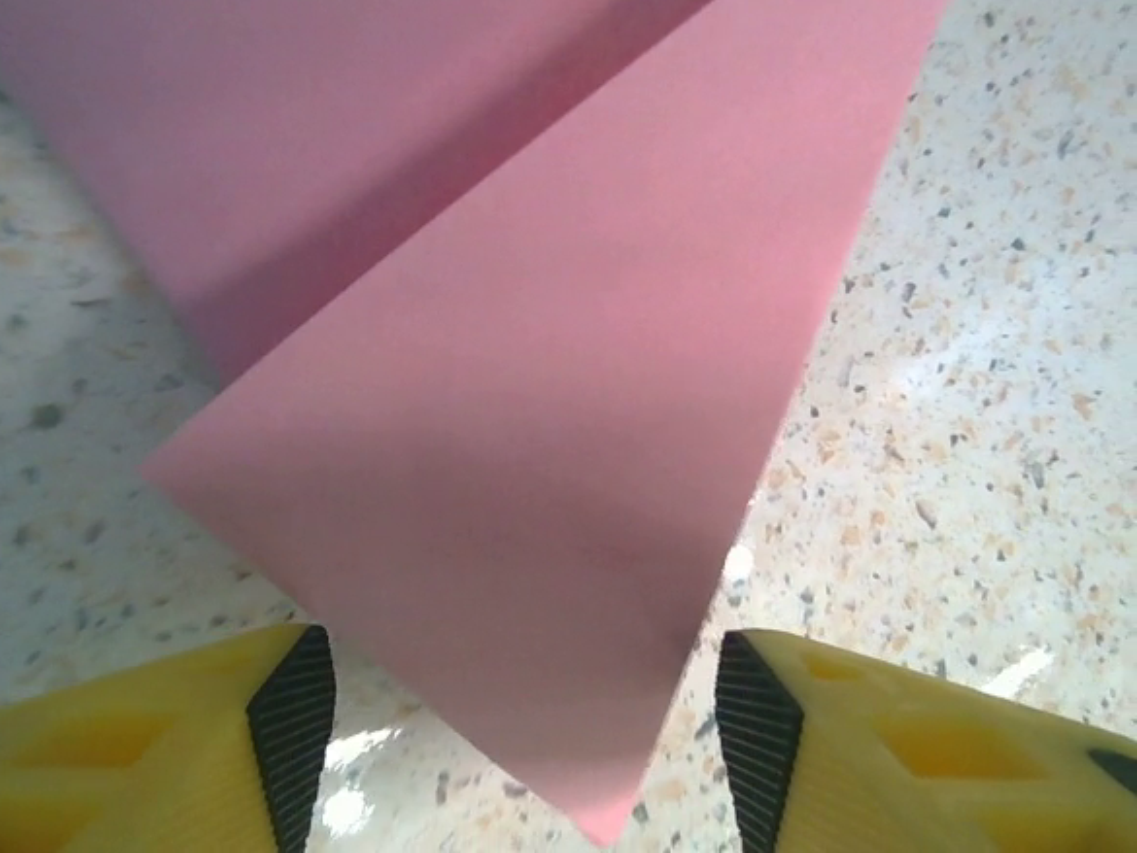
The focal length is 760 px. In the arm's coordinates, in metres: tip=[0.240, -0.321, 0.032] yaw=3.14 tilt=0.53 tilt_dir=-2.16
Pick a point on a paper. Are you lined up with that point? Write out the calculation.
Paper: at (490, 465)
Spot straight below the gripper: (503, 635)
Gap right in the image ≈ -0.003 m
Gap up in the image ≈ 0.024 m
Image right, in the arm's axes = (cos(yaw), sin(yaw)) = (cos(3.14), sin(3.14)) = (-1.000, 0.002)
Image up, in the arm's axes = (-sin(yaw), cos(yaw)) = (-0.002, -1.000)
Move = gap right × image right + gap up × image up = -0.003 × (-1.000, 0.002) + 0.024 × (-0.002, -1.000) = (0.003, -0.024) m
New position = tip + move = (0.240, -0.321) + (0.003, -0.024) = (0.243, -0.345) m
Distance to move = √(0.003² + (-0.024)²) = 0.024 m
Lined up (within 0.02 m)? 0.024 ≥ 0.02, so no
